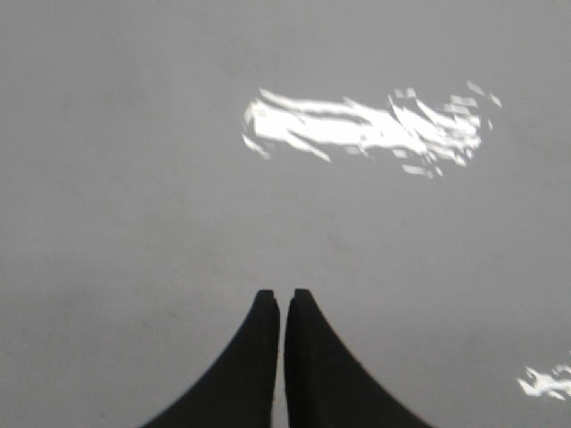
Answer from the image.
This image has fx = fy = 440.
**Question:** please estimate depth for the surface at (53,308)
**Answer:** 206 millimetres

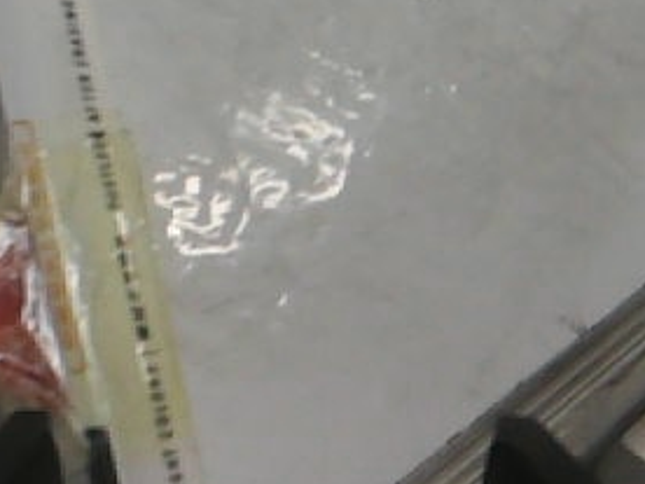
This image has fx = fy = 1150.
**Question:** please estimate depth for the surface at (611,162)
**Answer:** 270 millimetres

